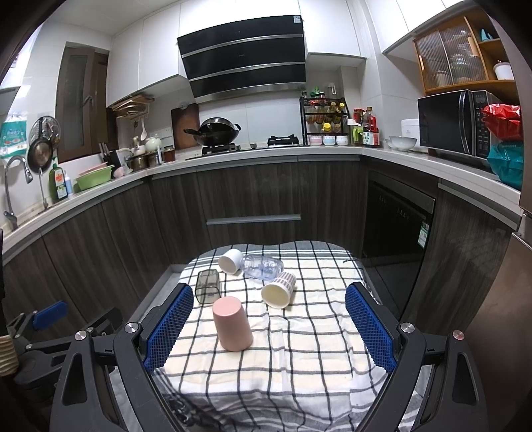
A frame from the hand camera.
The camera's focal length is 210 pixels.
[request] In this picture, how far from the camera is the smooth pink cup at (235, 335)? No need to be exact.
[reply] 36 cm
[request] What's the end-to-end length of the white plastic cup at (276, 294)? No need to be exact.
[reply] 10 cm
[request] I'm curious how wide the white plastic cup at (276, 294) is. No need to be exact.
[reply] 7 cm
[request] Which sits closer to the camera, the white plastic cup at (276, 294) or the cloth at (307, 372), in this frame?
[reply] the cloth
[request] Say the depth of the dishwasher at (399, 212). No need to be exact.
[reply] 73 cm
